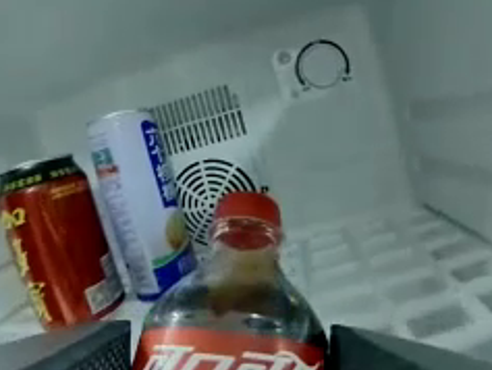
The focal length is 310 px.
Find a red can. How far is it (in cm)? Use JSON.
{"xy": [57, 246], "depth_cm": 17.3}
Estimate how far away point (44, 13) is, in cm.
15.1
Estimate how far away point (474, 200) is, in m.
0.159
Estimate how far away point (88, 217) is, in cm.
19.1
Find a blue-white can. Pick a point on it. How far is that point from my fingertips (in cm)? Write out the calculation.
Where the fingertips would meet: at (222, 317), depth ~ 10.7 cm
Blue-white can: at (131, 202), depth ~ 20.1 cm
Ahead = object depth - fingertip depth = 20.1 - 10.7 = 9.4 cm
Right of the fingertips ~ -6.6 cm
Down from the fingertips ~ -3.1 cm
Straight-line distance = sqrt(ahead**2 + right**2 + down**2) = sqrt(9.4**2 + (-6.6)**2 + (-3.1)**2) = 11.9 cm
